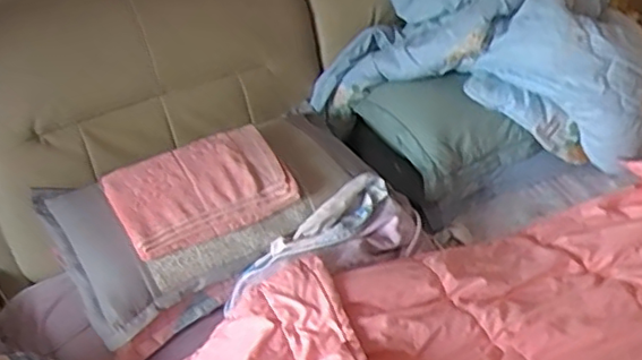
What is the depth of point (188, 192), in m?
1.37
